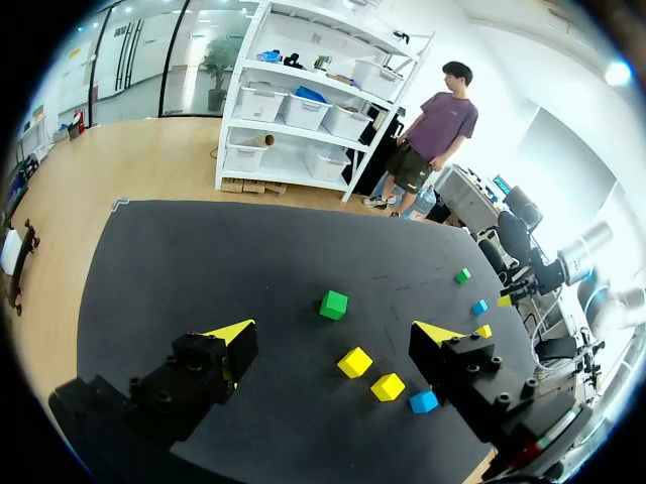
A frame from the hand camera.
**Question:** What's the depth to the surface at x=407, y=315?
Options: 168.8 cm | 101.7 cm | 61.2 cm | 36.9 cm
**Answer:** 36.9 cm

**Question:** Relative to the camera, is the surface at x=294, y=111 farther off than the surface at x=457, y=219?
Options: Yes | No
**Answer:** No

**Question:** Give the depth of the surface at x=306, y=120 relative to the camera.
Options: 82.8 cm | 122.4 cm
**Answer:** 122.4 cm

**Question:** Based on this photo, what's the distance between the surface at x=294, y=111 and the surface at x=457, y=219?
Options: 43.1 cm | 143.3 cm | 78.6 cm | 261.4 cm
**Answer:** 261.4 cm

**Question:** From the camera's point of view, is the surface at x=403, y=380 more than 40 cm away?
Options: Yes | No
**Answer:** No

